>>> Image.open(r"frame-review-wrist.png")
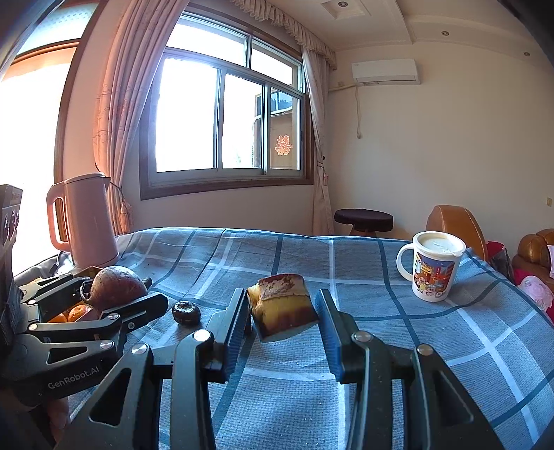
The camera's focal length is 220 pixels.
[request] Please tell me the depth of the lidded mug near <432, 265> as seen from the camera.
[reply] 10.1 inches
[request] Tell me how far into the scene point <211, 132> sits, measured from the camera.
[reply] 58.0 inches
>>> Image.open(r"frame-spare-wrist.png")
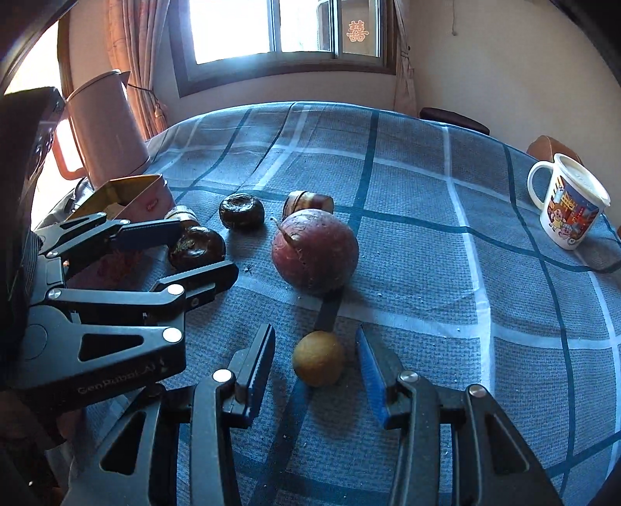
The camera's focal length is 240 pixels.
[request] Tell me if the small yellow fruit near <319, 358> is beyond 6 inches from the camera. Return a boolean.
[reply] false
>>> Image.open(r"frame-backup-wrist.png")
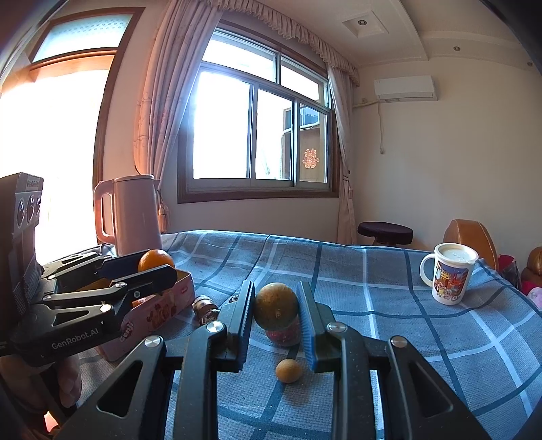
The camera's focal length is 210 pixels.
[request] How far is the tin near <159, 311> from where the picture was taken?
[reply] 9.5 inches
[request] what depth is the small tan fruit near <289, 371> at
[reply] 6.6 inches
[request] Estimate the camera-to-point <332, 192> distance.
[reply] 90.2 inches
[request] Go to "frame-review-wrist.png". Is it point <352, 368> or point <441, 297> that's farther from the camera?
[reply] point <441, 297>
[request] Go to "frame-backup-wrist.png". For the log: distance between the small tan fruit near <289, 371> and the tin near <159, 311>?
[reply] 7.5 inches
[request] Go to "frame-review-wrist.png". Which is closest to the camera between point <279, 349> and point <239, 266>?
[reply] point <279, 349>
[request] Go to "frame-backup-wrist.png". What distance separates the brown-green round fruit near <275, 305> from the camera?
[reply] 4.0 inches
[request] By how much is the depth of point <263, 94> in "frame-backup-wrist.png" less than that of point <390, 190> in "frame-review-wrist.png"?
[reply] 22.7 inches
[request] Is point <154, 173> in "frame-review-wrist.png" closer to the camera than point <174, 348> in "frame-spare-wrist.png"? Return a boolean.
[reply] false
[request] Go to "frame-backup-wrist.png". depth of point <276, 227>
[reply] 70.9 inches
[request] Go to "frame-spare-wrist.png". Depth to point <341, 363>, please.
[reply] 4.0 inches
